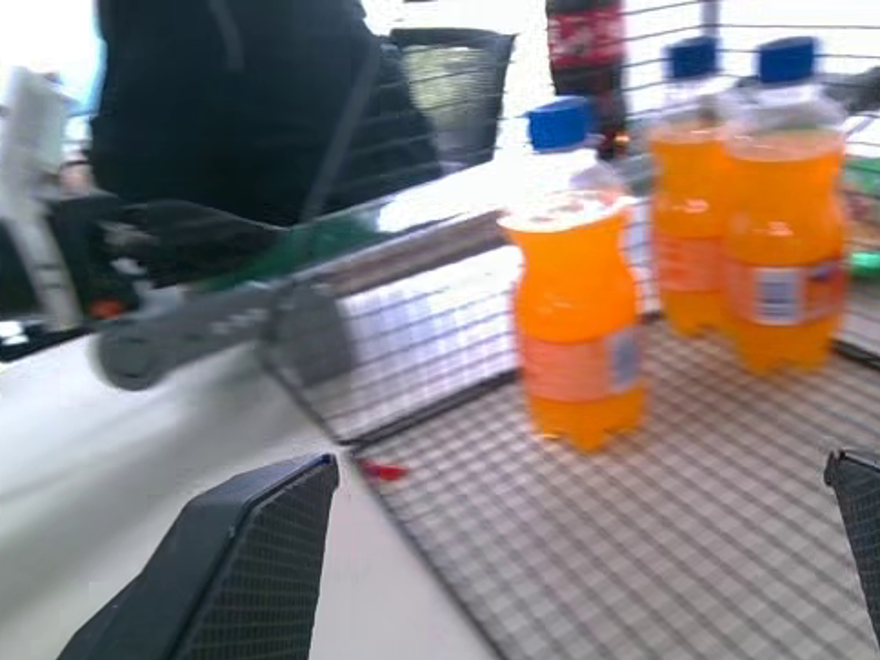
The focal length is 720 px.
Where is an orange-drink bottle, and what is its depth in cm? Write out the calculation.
Pixel: (786, 140)
Edges: (781, 41), (788, 364)
Size in pixels = √((788 − 781)² + (364 − 41)²) = 323 px
Actual size ≈ 15.5 cm
Depth = focal length × actual size / size in pixels = 720 × 15.5 / 323 = 34.6 cm
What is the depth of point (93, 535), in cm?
36.9
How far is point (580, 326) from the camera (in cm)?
32.5
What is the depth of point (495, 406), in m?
0.41
